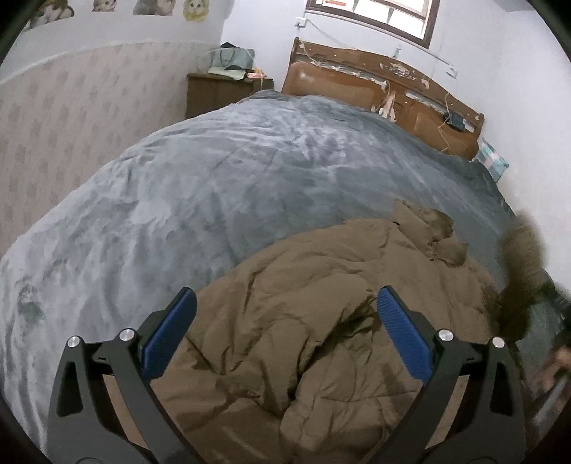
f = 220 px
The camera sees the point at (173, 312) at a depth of 3.3 inches.
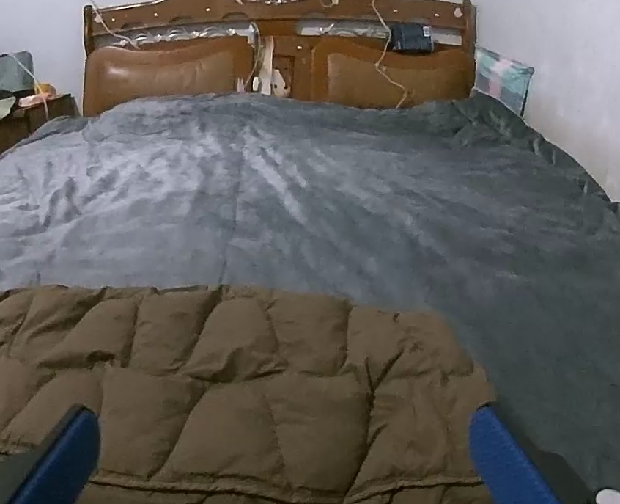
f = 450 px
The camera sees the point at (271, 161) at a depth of 47.3 inches.
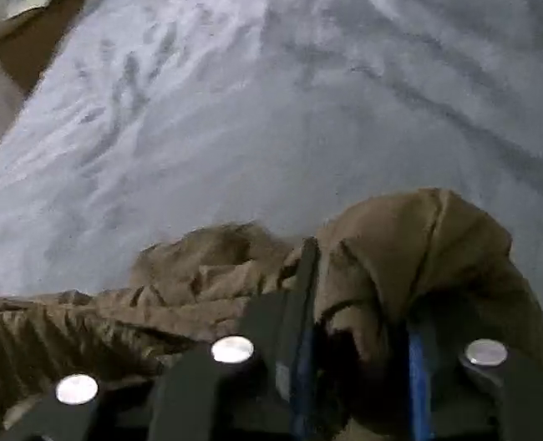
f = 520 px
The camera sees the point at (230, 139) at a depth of 27.7 inches.
